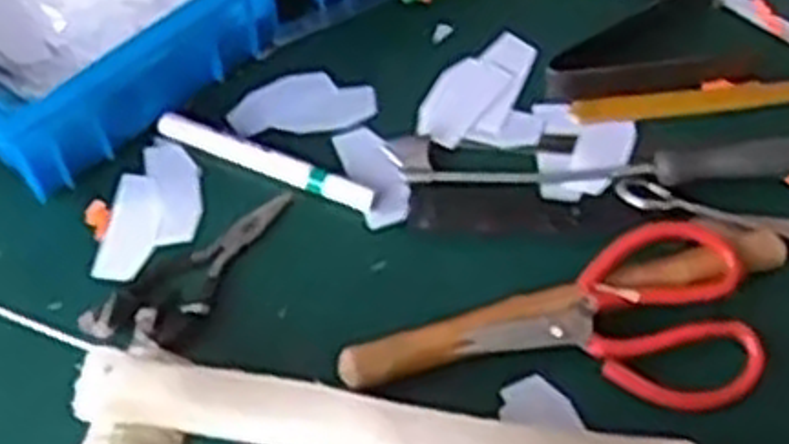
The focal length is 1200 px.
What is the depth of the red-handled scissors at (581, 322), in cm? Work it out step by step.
Edge pixels: (479, 329), (741, 400)
True size parallel to the image plane ≈ 14.3 cm
Size in pixels = √((741 - 479)² + (400 - 329)²) = 271 px
Distance = focal length · true size / size in pixels = 1200 · 14.3 / 271 = 63.3 cm
